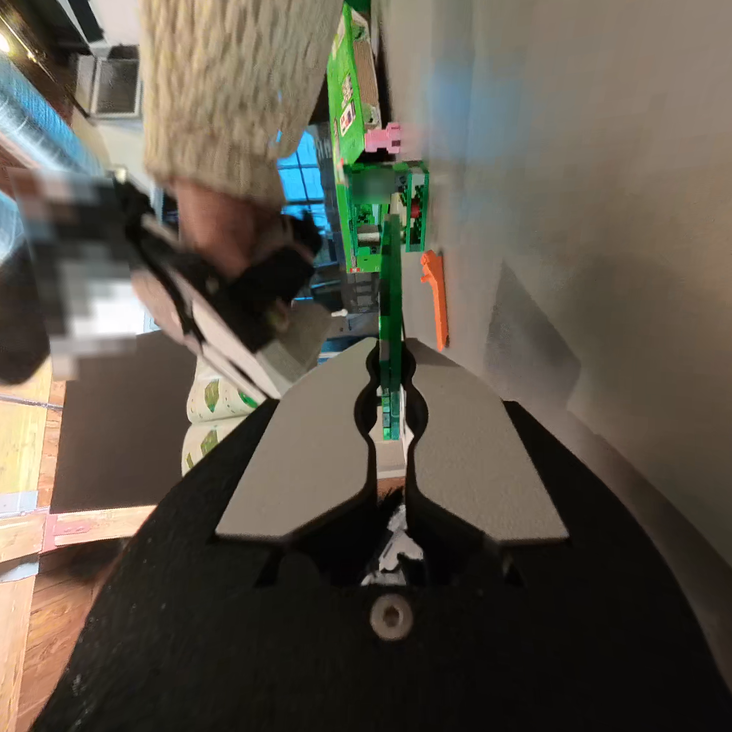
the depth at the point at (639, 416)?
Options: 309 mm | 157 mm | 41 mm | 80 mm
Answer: 80 mm
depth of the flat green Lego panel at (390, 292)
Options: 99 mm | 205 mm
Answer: 99 mm
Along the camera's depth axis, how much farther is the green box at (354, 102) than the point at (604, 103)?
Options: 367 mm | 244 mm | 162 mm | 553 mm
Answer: 367 mm
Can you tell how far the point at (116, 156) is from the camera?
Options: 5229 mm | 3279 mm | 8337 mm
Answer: 3279 mm
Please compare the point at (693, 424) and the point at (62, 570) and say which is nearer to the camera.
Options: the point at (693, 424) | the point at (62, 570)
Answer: the point at (693, 424)
